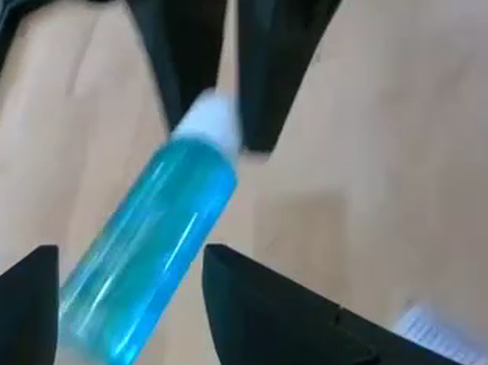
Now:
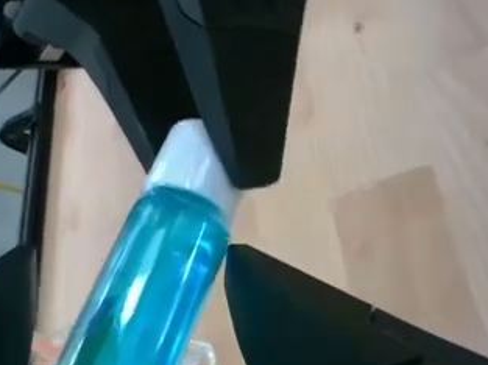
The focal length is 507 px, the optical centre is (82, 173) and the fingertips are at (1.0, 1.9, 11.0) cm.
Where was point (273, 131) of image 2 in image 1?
[278, 119]
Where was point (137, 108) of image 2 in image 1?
[176, 68]
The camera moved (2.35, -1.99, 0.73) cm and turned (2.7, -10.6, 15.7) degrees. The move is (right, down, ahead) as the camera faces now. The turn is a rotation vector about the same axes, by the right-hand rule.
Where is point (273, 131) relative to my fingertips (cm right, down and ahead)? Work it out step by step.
Same point in image 1: (278, 119)
Lens distortion: small
Without the rotation = (278, 119) rotated by (-2.7, 10.6, -15.7) degrees = (371, 70)
Disparity in x = 371 − 273 = 98 px
Pixels from centre = 371 − 82 = 289 px
Depth = (focal length × move right − pixels from centre × move ahead) / disparity = (507 × 2.35 − 289 × 0.73) / 98 = (1191.45 − 210.97) / 98 = 980.48 / 98 = 10.0 cm
Right of the camera = (x − centre x) × depth / focal length = (273 − 82) × 10.0 / 507 = 3.8 cm
Down from the camera = (y − centre y) × depth / focal length = (131 − 173) × 10.0 / 507 = -0.8 cm
Offset = (right, down, depth) − fingertips = (3.8, -0.8, 10.0) − (1.0, 1.9, 11.0) = (2.8, -2.7, -1.0) cm
If I closed now, would that point be between the fingertips? no
